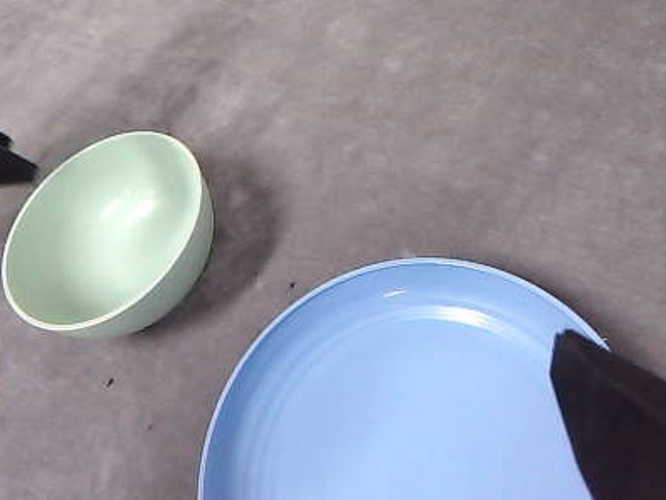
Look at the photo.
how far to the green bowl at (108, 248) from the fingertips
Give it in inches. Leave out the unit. 15.9
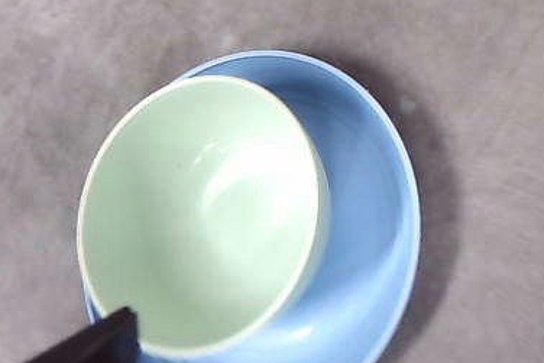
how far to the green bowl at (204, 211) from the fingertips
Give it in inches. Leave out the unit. 10.0
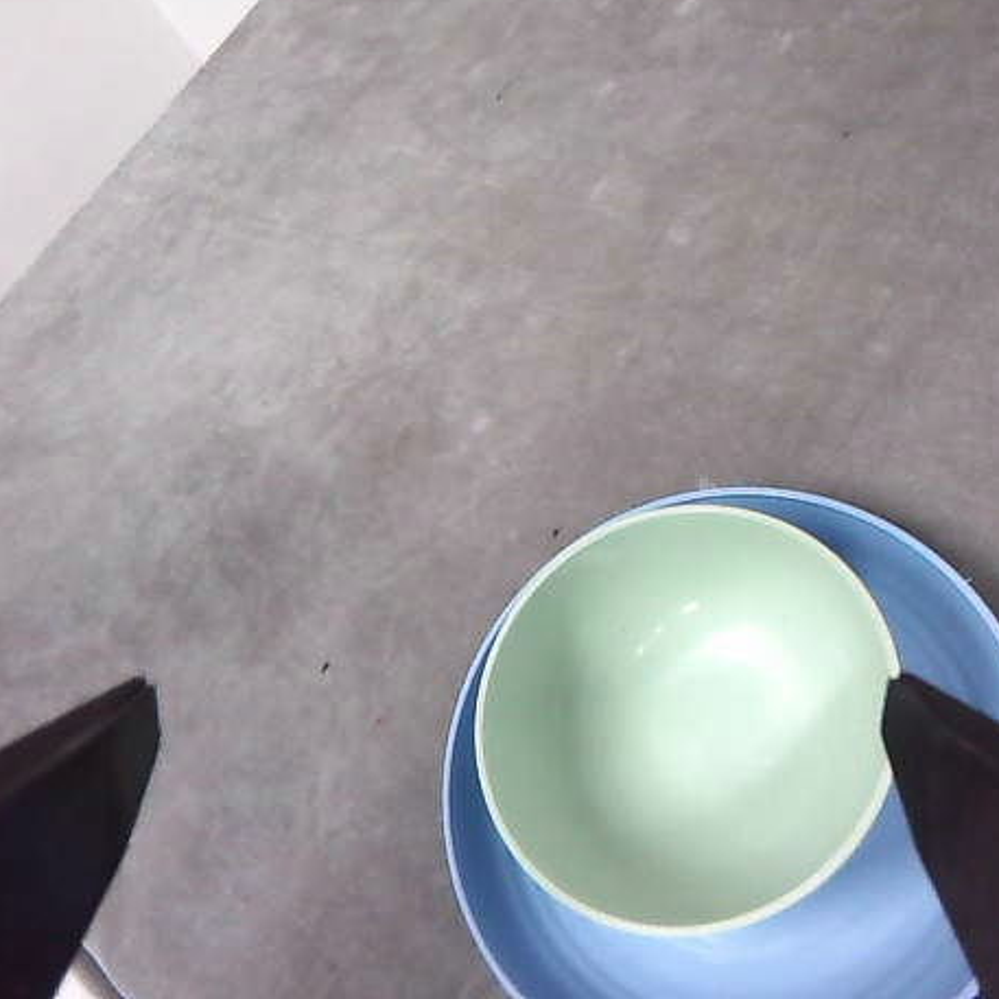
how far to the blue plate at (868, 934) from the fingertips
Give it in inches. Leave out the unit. 9.4
